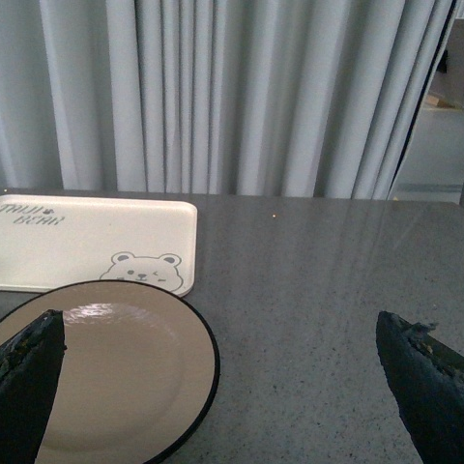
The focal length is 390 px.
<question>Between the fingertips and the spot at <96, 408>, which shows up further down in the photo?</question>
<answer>the spot at <96, 408></answer>
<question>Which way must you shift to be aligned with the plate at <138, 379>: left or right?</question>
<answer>left</answer>
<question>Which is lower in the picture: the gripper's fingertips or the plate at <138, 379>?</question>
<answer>the plate at <138, 379></answer>
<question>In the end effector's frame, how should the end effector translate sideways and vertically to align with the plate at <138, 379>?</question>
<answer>4.8 centimetres left / 22.5 centimetres down</answer>
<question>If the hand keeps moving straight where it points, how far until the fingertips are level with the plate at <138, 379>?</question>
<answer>around 16.8 centimetres</answer>
